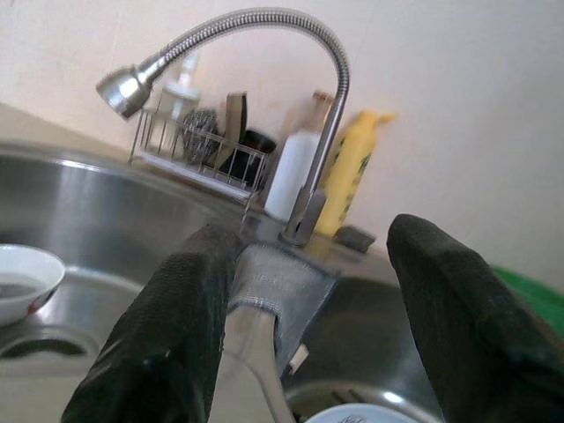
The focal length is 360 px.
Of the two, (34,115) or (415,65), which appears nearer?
(415,65)

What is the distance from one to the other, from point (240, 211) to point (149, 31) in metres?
0.329

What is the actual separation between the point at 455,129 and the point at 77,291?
0.578 metres

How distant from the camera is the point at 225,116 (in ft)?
1.751

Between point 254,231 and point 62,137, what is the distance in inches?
14.65

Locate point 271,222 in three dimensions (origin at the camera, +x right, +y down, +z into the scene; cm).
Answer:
(-1.5, 2.2, 51.0)

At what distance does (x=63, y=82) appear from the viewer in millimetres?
613

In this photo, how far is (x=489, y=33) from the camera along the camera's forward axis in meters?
0.493

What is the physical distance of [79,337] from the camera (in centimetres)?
44.2

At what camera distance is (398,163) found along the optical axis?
1.754 ft

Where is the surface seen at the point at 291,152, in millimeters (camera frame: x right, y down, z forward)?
(13, -76, 506)

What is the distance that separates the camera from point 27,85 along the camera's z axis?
2.059 feet

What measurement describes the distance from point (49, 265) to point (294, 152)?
14.11 inches

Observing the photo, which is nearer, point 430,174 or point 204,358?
point 204,358

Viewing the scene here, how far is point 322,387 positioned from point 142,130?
0.475 metres

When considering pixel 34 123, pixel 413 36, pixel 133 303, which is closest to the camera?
pixel 133 303

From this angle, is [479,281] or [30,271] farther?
[30,271]

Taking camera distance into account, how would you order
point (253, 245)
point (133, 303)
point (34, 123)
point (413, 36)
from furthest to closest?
point (34, 123)
point (413, 36)
point (253, 245)
point (133, 303)

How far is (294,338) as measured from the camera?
1.143ft

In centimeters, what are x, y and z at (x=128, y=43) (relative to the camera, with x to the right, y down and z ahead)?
(-25.0, -26.5, 57.9)

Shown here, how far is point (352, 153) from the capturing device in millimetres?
507

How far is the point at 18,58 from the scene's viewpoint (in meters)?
0.621

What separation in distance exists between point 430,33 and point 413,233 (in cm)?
51.7
